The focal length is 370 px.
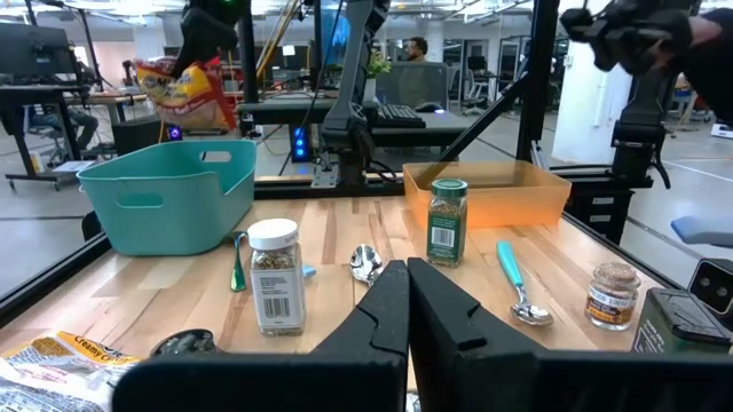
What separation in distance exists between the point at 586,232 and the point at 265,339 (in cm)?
49.8

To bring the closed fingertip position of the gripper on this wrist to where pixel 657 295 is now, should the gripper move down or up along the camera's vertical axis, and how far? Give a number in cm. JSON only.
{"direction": "down", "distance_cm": 4.5}

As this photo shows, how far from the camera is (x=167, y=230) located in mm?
489

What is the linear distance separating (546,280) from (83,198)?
4.057 m

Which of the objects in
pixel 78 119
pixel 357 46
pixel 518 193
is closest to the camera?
pixel 518 193

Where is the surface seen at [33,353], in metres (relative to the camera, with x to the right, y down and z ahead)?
(-0.269, 0.115, 0.295)

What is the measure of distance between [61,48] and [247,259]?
4.444 meters

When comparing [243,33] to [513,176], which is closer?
[513,176]

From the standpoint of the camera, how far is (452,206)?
0.453 m

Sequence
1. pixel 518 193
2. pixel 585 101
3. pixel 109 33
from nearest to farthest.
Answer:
pixel 518 193 → pixel 585 101 → pixel 109 33

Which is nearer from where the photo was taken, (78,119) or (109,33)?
(78,119)

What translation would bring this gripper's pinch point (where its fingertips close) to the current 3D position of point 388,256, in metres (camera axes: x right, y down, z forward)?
(0.016, 0.046, 0.404)

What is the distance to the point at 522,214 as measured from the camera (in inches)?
23.61

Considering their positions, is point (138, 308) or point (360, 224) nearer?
point (138, 308)

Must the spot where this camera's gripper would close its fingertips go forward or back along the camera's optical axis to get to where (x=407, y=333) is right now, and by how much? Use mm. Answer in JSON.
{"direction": "back", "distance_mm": 44}

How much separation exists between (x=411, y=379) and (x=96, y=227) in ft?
1.837

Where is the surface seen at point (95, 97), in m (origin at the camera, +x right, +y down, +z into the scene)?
(-2.803, -1.143, 3.756)

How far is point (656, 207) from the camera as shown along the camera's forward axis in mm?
2652

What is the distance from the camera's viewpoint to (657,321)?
10.34 inches

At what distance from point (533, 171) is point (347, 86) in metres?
0.391

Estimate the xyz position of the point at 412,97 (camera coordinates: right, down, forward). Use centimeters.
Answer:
(20.5, -53.4, 177.3)

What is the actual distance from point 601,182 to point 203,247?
2.536 ft

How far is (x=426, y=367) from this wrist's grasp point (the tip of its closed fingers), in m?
0.034

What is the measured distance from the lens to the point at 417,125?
121.8 centimetres

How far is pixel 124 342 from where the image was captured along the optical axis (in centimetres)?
35.3

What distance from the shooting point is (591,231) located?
1.883ft

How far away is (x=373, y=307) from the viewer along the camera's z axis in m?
0.074
